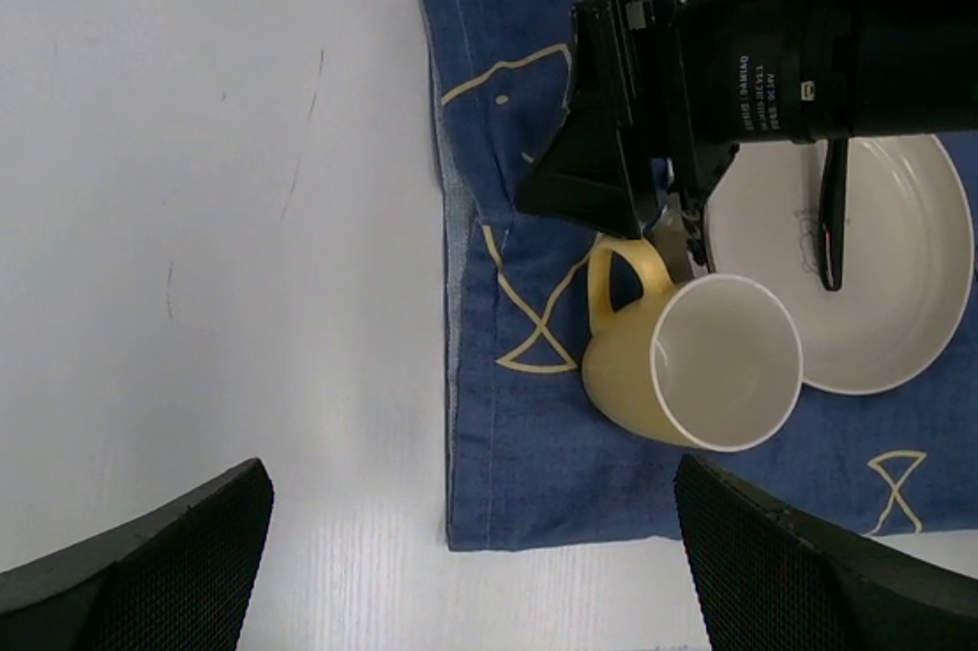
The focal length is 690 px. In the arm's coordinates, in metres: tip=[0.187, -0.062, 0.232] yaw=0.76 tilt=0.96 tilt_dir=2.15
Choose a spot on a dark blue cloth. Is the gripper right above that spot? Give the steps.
Dark blue cloth: pixel (934, 456)
Where the gripper would land: (372, 440)
Gap right in the image ≈ 0.369 m
Gap up in the image ≈ -0.015 m
Image right, in the arm's axes = (cos(yaw), sin(yaw)) = (cos(0.76), sin(0.76)) = (0.725, 0.689)
Image up, in the arm's axes = (-sin(yaw), cos(yaw)) = (-0.689, 0.725)
Move = gap right · image right + gap up · image up = 0.369 · (0.725, 0.689) + (-0.015) · (-0.689, 0.725) = (0.278, 0.243) m
Goal = tip + move = (0.187, -0.062) + (0.278, 0.243) = (0.465, 0.181) m
Length of the move = √(0.278² + 0.243²) = 0.369 m
Lined up (within 0.02 m)? 0.369 ≥ 0.02, so no
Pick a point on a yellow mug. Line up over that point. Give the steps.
Yellow mug: pixel (694, 367)
Where the gripper would land: (372, 440)
Gap right in the image ≈ 0.166 m
Gap up in the image ≈ 0.038 m
Image right, in the arm's axes = (cos(yaw), sin(yaw)) = (cos(0.76), sin(0.76)) = (0.725, 0.689)
Image up, in the arm's axes = (-sin(yaw), cos(yaw)) = (-0.689, 0.725)
Move = gap right · image right + gap up · image up = 0.166 · (0.725, 0.689) + 0.038 · (-0.689, 0.725) = (0.094, 0.142) m
Goal = tip + move = (0.187, -0.062) + (0.094, 0.142) = (0.281, 0.080) m
Length of the move = √(0.094² + 0.142²) = 0.170 m
Lined up before the move (within 0.02 m)? 0.170 ≥ 0.02, so no
